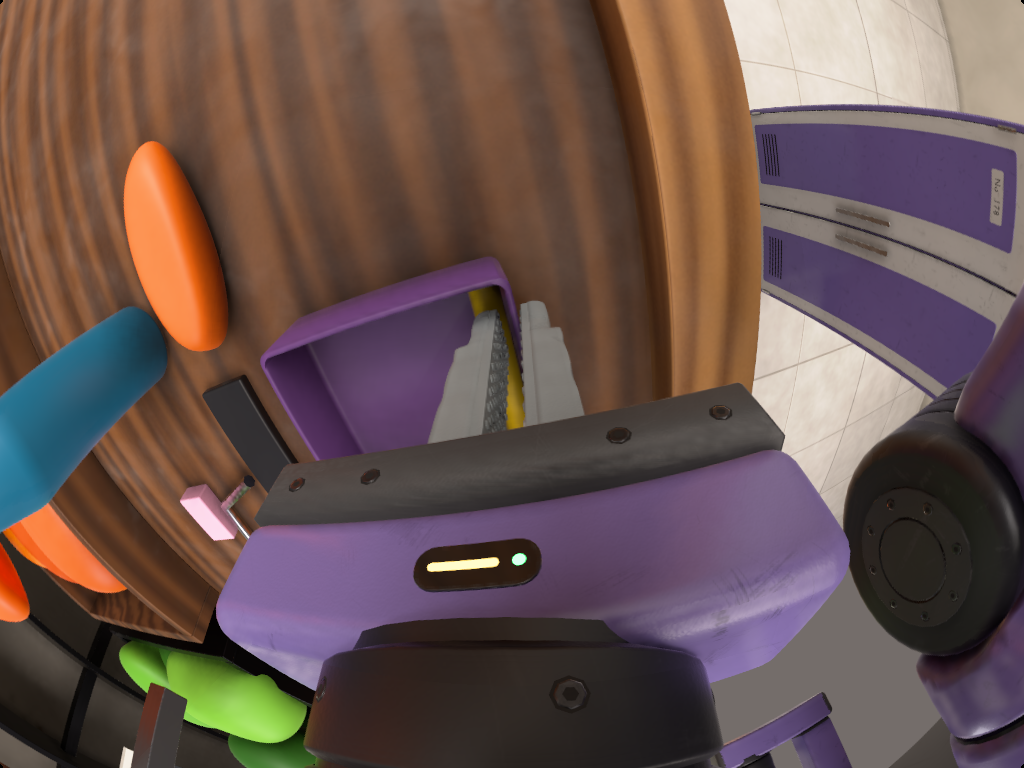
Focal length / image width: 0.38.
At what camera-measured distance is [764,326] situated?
123.4cm

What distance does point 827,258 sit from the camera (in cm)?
59.6

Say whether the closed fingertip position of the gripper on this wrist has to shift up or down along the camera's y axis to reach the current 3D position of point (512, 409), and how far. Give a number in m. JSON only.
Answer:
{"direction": "down", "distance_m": 0.041}

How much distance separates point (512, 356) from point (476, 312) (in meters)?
0.031

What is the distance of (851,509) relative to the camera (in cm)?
13.5

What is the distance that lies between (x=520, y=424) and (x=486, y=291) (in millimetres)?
80

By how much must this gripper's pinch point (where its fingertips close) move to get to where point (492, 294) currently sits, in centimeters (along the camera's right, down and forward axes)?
(-1.1, -1.7, -0.1)

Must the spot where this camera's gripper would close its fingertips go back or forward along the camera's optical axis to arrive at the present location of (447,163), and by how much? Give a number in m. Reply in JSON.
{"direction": "back", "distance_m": 0.019}

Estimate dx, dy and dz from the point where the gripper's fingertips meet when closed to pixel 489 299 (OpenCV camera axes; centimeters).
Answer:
(-1.2, -1.4, -0.1)

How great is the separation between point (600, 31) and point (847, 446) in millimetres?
2701

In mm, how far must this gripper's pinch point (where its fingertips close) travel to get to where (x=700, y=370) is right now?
114

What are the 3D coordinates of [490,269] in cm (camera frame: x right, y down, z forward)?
(-0.9, -5.0, 16.2)

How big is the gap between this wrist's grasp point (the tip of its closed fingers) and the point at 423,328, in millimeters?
52

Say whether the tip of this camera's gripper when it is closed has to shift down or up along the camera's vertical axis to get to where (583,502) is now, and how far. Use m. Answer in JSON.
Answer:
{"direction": "down", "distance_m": 0.045}

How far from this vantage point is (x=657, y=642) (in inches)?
1.48

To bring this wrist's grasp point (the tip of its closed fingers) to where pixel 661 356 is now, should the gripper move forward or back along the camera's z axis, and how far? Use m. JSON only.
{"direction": "forward", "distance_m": 0.033}

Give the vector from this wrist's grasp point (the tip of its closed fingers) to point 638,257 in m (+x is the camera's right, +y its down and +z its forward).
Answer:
(0.070, -0.045, 0.017)

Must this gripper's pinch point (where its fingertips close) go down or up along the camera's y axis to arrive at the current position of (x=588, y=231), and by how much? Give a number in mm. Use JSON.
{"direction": "up", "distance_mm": 55}

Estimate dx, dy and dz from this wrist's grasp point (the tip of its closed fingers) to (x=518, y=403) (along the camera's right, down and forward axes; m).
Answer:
(0.003, 0.037, 0.030)

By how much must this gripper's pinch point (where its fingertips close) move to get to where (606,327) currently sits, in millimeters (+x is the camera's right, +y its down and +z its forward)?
(55, -7, 36)
